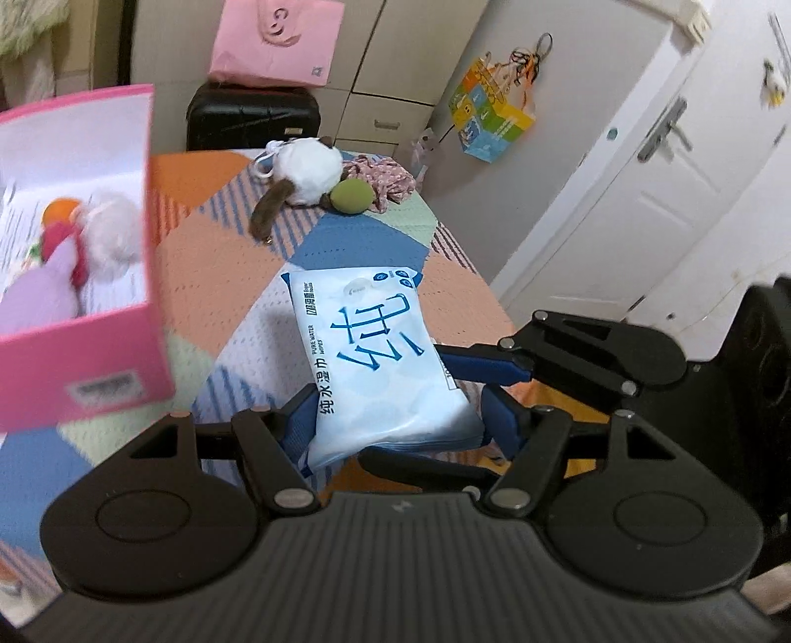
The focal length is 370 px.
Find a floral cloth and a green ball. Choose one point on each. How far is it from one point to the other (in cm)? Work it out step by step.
Floral cloth: at (385, 178), depth ≈ 41.1 cm
Green ball: at (352, 194), depth ≈ 38.6 cm
Gap in the image plane ≈ 4.4 cm
Depth gap = 41.1 - 38.6 = 2.5 cm
Total distance = sqrt(gap in the image plane^2 + depth gap^2) = sqrt(4.4^2 + 2.5^2) = 5.1 cm
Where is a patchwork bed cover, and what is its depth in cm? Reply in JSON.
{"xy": [233, 256], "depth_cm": 31.2}
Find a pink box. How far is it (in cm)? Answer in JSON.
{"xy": [113, 317], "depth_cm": 13.0}
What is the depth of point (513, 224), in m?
0.972
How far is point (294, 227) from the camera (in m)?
0.363
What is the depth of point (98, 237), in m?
0.219
